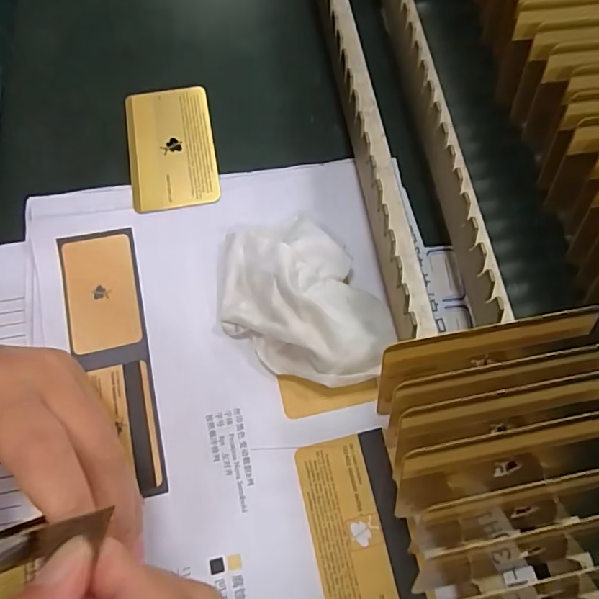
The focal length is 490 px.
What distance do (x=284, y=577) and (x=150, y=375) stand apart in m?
0.117

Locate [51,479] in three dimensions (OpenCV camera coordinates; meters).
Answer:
(-0.080, 0.058, 0.158)

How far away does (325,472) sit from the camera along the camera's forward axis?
236mm

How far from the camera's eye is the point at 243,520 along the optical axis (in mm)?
228

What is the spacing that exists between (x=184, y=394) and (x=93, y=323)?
6.3 centimetres

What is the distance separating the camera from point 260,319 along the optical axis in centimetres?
24.3

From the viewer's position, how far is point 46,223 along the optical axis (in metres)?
0.270

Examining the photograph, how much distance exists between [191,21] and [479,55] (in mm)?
197

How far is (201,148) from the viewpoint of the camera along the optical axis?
29.5cm

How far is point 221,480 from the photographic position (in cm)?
23.4

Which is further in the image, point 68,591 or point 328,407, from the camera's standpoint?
point 328,407

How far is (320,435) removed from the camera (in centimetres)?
24.1

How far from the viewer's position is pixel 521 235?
28.2 cm

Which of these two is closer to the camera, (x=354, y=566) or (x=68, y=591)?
(x=68, y=591)

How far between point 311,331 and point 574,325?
4.36 inches

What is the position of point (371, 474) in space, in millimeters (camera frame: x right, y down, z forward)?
(36, 85, 236)

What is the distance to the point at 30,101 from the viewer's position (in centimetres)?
30.0

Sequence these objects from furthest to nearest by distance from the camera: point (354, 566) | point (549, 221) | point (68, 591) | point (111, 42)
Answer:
point (111, 42), point (549, 221), point (354, 566), point (68, 591)

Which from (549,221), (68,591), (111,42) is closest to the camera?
(68,591)

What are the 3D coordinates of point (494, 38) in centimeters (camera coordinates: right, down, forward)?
(11.0, -14.7, 27.4)

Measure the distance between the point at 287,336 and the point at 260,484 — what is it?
7.3 centimetres

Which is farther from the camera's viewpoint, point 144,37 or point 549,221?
point 144,37

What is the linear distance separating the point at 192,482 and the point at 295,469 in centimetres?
5.0
